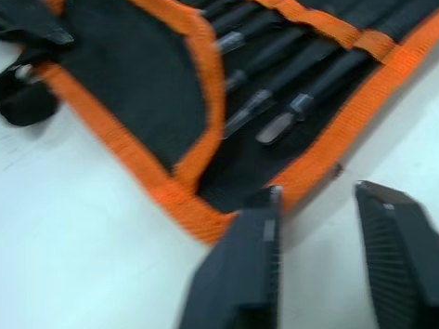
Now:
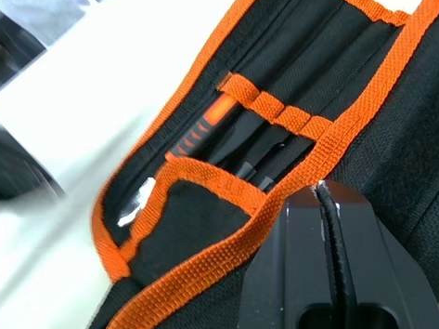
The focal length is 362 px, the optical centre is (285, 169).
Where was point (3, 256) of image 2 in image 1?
out of view
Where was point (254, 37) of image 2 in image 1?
out of view
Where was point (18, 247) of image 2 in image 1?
out of view
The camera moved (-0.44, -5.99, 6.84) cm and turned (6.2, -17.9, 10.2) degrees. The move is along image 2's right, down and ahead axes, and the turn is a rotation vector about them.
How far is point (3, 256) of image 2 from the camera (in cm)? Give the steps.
Match in image 1: out of view, so can't triangulate
Depth: about 20.2 cm
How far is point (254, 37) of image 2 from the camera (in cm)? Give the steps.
Match in image 1: out of view, so can't triangulate
Depth: about 16.6 cm
